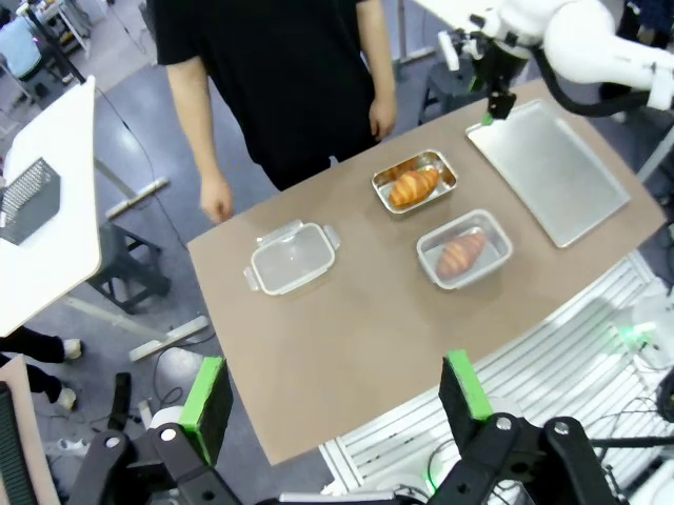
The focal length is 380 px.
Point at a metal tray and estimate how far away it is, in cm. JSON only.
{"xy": [427, 160], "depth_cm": 91.8}
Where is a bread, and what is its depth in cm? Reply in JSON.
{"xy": [415, 184], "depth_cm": 87.1}
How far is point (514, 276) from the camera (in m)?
0.80
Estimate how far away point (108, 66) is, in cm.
309.5
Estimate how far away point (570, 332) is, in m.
0.85
